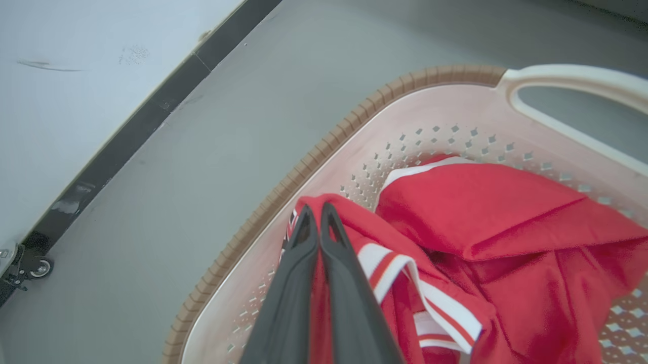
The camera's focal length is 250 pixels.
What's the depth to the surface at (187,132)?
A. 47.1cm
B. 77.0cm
A
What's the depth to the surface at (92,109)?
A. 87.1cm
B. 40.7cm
B
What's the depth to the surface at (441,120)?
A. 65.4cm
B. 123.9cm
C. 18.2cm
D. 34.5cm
C
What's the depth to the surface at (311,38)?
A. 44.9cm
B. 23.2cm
A
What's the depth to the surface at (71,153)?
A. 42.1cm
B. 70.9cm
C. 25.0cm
A
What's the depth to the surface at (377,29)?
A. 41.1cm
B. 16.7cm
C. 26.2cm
A
